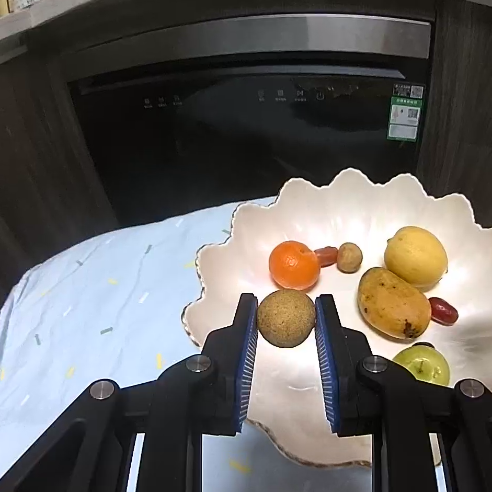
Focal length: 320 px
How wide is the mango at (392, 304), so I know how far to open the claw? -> 4.7 cm
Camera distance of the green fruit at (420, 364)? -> 18.5 cm
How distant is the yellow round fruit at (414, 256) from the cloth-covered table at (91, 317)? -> 31.9 cm
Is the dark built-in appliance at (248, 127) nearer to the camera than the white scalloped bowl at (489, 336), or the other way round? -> The white scalloped bowl
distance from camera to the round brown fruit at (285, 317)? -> 10.9 cm
